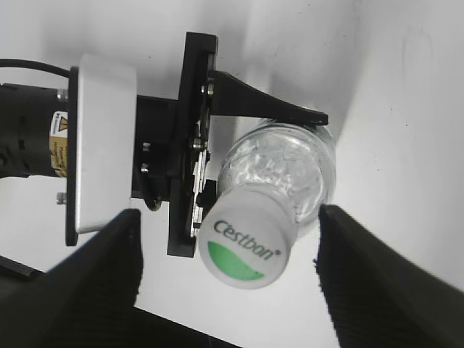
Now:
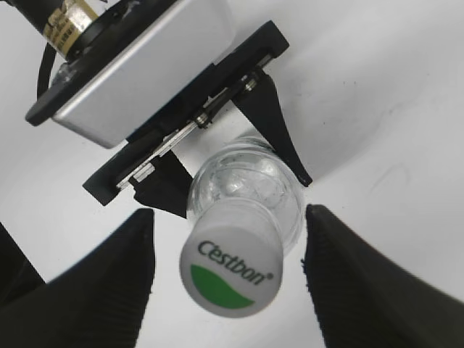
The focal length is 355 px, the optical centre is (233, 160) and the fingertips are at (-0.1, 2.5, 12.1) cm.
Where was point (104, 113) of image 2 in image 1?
[102, 201]
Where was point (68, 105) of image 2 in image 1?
[76, 213]
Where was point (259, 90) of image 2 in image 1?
[218, 87]
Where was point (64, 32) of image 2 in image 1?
[59, 152]
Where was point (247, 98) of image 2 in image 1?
[214, 102]
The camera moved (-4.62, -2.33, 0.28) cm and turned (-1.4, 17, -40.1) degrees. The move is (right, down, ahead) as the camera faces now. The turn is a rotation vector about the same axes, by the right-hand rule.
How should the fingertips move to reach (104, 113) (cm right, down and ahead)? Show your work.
Match in image 1: (102, 201)
Lens distortion: small
Without the rotation = (102, 201) rotated by (1.4, -17, 40.1) degrees = (-19, 49)
Disparity in x = -19 - 104 = -123 px
Pixels from centre = -19 - 233 = -252 px
Depth = (focal length * move right - pixels from centre * move ahead) / disparity = (355 * (-4.62) - (-252) * 0.28) / (-123) = (-1640.1 - (-70.56)) / (-123) = -1569.54 / (-123) = 12.8 cm
Right of the camera = (x - centre x) * depth / focal length = (104 - 233) * 12.8 / 355 = -4.7 cm
Down from the camera = (y - centre y) * depth / focal length = (113 - 160) * 12.8 / 355 = -1.7 cm
From the fingertips = (right, down, depth) - fingertips = (-4.7, -1.7, 12.8) - (-0.1, 2.5, 12.1) = (-4.6, -4.2, 0.7) cm
Between the fingers? no
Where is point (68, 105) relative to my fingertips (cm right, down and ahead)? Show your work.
Match in image 1: (76, 213)
Lens distortion: small
Without the rotation = (76, 213) rotated by (1.4, -17, 40.1) degrees = (-59, 37)
Disparity in x = -59 - 68 = -127 px
Pixels from centre = -59 - 233 = -292 px
Depth = (focal length * move right - pixels from centre * move ahead) / disparity = (355 * (-4.62) - (-292) * 0.28) / (-127) = (-1640.1 - (-81.76)) / (-127) = -1558.34 / (-127) = 12.3 cm
Right of the camera = (x - centre x) * depth / focal length = (68 - 233) * 12.3 / 355 = -5.7 cm
Down from the camera = (y - centre y) * depth / focal length = (105 - 160) * 12.3 / 355 = -1.9 cm
From the fingertips = (right, down, depth) - fingertips = (-5.7, -1.9, 12.3) - (-0.1, 2.5, 12.1) = (-5.6, -4.4, 0.2) cm
Between the fingers? no
